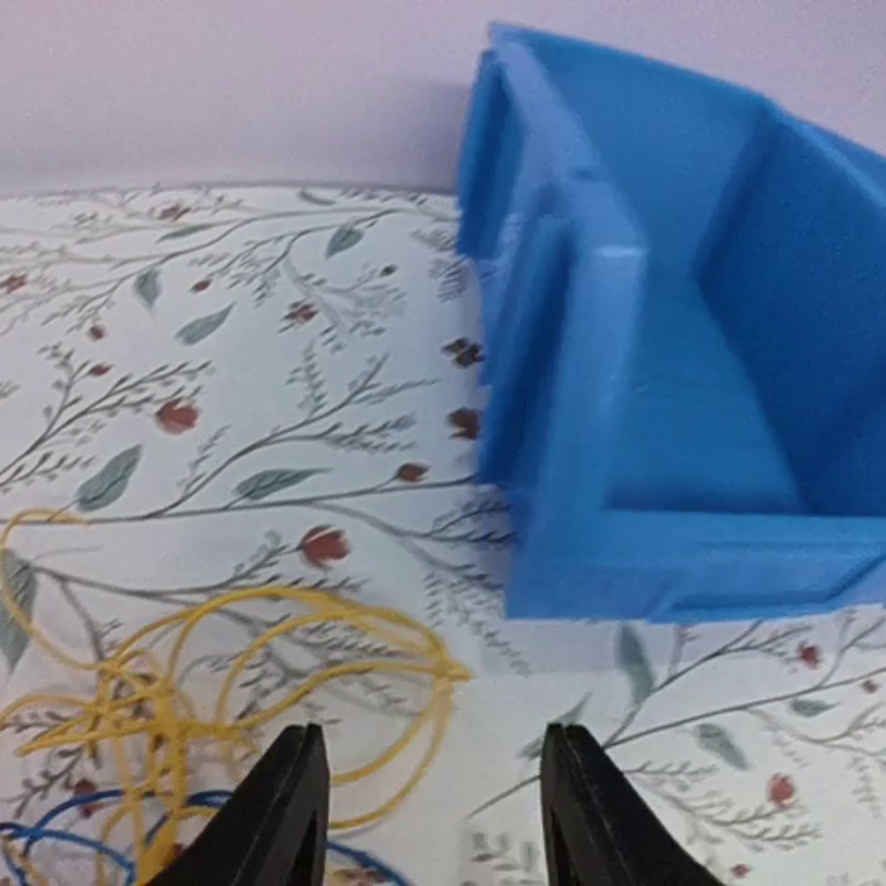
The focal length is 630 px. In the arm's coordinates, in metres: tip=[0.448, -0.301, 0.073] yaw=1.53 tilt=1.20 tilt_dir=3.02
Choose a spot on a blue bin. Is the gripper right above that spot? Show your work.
Blue bin: at (757, 401)
Spot straight below the gripper: (386, 809)
Offset right in the picture: about 0.160 m
Offset up in the picture: about 0.164 m
Picture right, in the arm's axes = (cos(yaw), sin(yaw)) = (cos(1.53), sin(1.53)) = (0.041, 0.999)
Picture up, in the arm's axes = (-sin(yaw), cos(yaw)) = (-0.999, 0.041)
Move = offset right * picture right + offset up * picture up = 0.160 * (0.041, 0.999) + 0.164 * (-0.999, 0.041) = (-0.157, 0.167) m
Target = tip + move = (0.448, -0.301) + (-0.157, 0.167) = (0.291, -0.134) m
Length of the move = sqrt((-0.157)^2 + 0.167^2) = 0.229 m
Lined up (within 0.02 m)? 0.229 >= 0.02, so no
